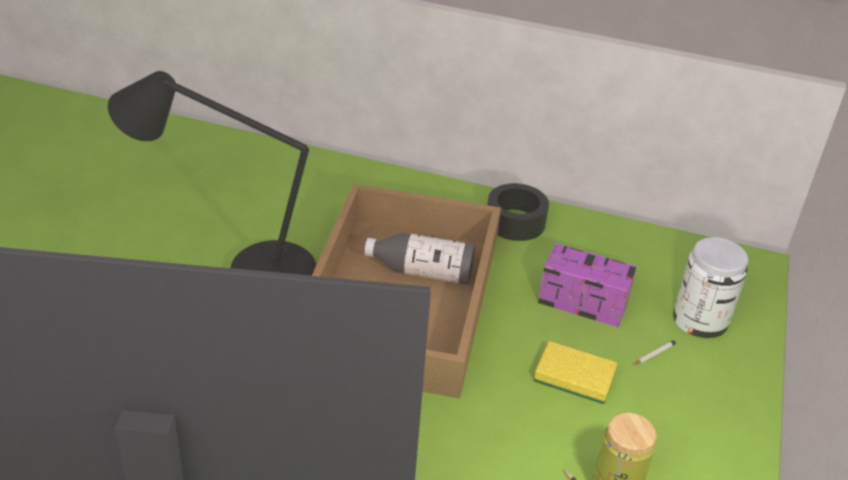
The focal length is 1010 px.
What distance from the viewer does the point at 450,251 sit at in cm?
163.4

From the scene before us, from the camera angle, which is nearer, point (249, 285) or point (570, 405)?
point (249, 285)

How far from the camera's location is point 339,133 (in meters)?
2.07

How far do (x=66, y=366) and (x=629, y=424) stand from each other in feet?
2.27

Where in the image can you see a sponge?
(575,372)

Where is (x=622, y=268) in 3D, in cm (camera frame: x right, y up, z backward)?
(31.7, -4.5, -160.8)

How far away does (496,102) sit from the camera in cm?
191.0

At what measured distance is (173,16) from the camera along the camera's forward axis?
79.53 inches

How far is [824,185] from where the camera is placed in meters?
3.20

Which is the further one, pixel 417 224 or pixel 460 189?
pixel 460 189

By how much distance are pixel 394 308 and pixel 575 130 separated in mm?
1037

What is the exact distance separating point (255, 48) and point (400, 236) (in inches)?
23.40

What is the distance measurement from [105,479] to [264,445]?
0.666 feet

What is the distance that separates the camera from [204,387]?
1030 millimetres

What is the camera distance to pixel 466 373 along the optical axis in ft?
4.98

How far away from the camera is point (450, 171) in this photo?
2.04 m

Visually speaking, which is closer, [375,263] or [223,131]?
[375,263]

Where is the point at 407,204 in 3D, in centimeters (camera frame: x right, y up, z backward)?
(-2.9, 6.1, -174.2)

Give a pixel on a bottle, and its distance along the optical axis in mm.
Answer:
(424, 256), 1635 mm
